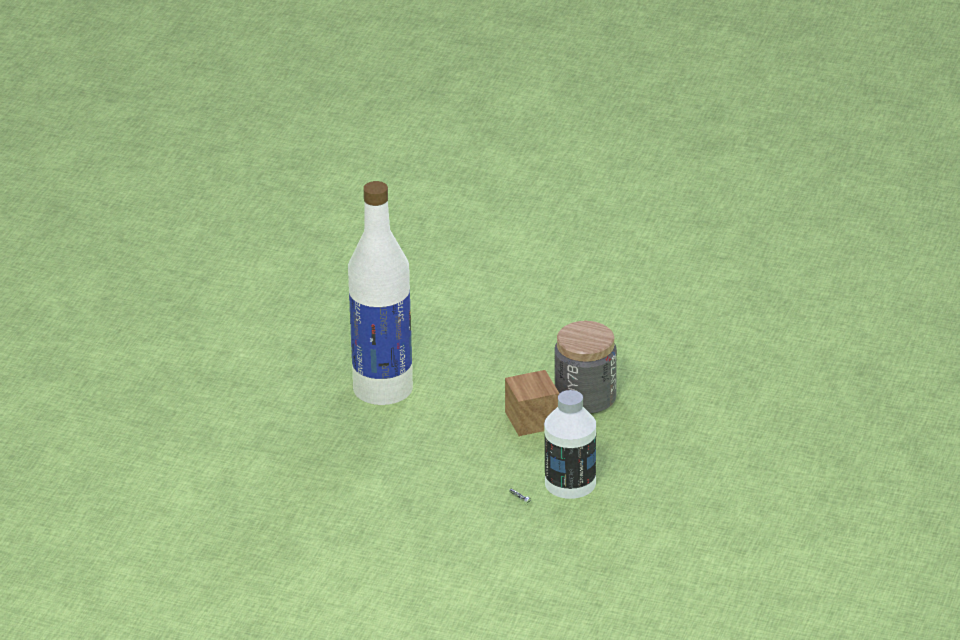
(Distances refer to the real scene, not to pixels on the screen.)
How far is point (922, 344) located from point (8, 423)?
3.844 feet

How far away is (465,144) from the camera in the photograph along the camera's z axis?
4954 mm

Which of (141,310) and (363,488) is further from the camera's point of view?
(141,310)

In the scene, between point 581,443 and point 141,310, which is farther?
point 141,310

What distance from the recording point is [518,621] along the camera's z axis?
409.2 centimetres

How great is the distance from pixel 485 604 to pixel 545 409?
349 mm

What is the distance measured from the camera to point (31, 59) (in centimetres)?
516.6

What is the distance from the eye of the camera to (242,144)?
496.3 centimetres

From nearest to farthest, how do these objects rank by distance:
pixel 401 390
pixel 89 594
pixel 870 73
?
pixel 89 594, pixel 401 390, pixel 870 73

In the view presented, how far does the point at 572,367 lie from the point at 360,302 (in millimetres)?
275

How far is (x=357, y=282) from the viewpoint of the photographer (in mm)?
4352

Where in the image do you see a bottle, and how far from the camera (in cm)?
(380, 307), 436.2 cm

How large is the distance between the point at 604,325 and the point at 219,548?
0.57m

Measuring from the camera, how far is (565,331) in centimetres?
440.4

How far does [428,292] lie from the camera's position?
465.2cm

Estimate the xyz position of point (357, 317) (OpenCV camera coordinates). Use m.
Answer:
(-0.152, -0.003, 4.384)

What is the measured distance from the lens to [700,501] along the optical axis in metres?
4.27

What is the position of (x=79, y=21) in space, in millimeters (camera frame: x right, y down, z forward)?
(-597, -445, 5255)
